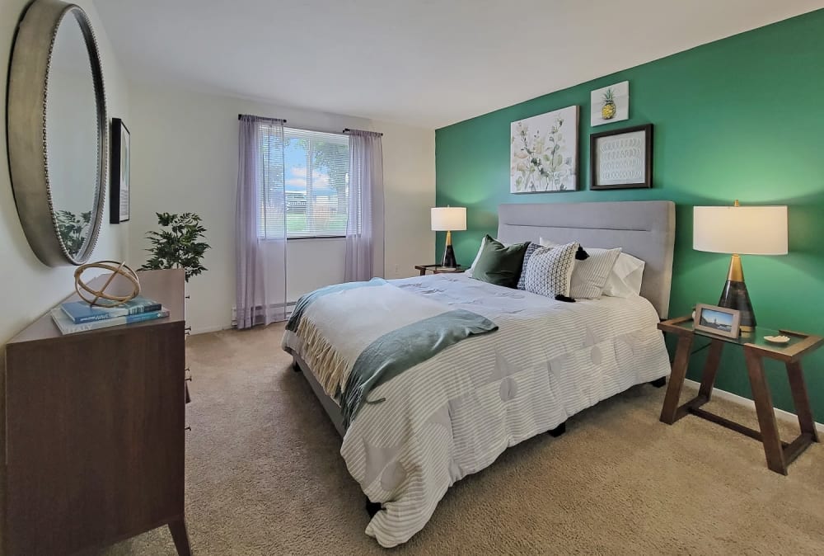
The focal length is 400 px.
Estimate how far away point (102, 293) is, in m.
1.34
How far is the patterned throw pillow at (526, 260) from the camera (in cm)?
316.2
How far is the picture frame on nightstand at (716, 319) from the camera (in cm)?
226.8
